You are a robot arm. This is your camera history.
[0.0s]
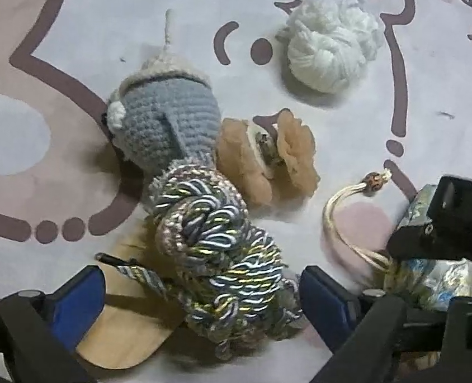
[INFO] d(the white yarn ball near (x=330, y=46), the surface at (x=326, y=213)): 10 cm.
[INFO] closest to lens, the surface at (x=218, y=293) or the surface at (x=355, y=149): The surface at (x=218, y=293).
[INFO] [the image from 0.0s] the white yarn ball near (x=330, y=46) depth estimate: 24 cm.
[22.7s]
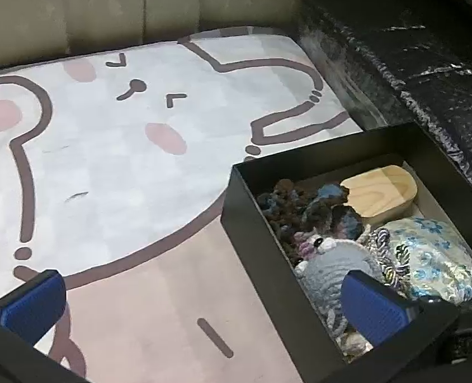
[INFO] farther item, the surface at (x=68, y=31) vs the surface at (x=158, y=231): The surface at (x=68, y=31).
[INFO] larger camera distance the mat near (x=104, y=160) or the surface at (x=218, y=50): The surface at (x=218, y=50).
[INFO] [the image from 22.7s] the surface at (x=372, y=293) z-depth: 12 cm.
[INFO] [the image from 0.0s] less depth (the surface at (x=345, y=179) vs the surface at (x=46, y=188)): The surface at (x=46, y=188).
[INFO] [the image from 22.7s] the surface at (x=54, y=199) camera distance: 35 cm.
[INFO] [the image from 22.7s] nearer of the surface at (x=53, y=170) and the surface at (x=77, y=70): The surface at (x=53, y=170).
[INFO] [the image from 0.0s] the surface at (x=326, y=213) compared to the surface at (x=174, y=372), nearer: The surface at (x=174, y=372).
